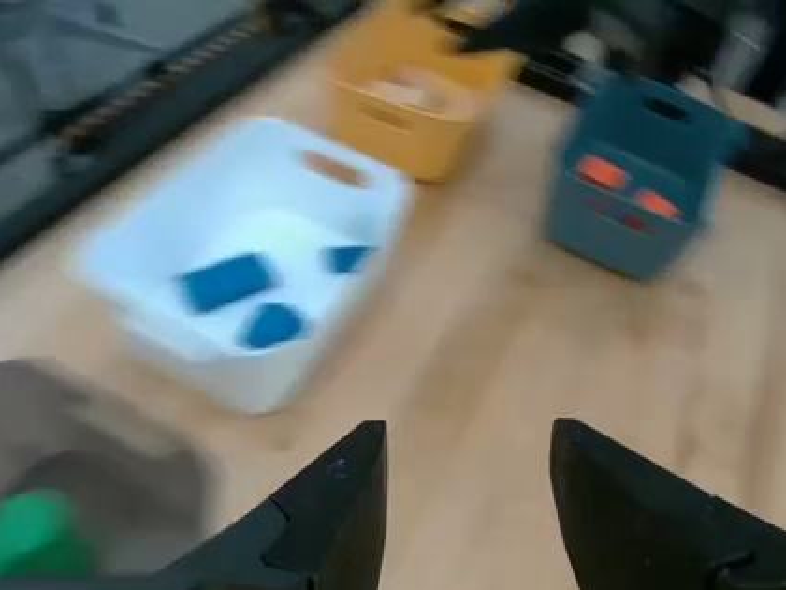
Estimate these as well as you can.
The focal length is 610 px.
Alignment to the orange bin at (399, 124), two components please: lateral and vertical. (in m) A rough figure will do.
0.03 meters to the left / 0.05 meters up

Please tell me the depth of the orange bin at (399, 124) as seen from the camera. (in m) A rough figure will do.
0.51 meters

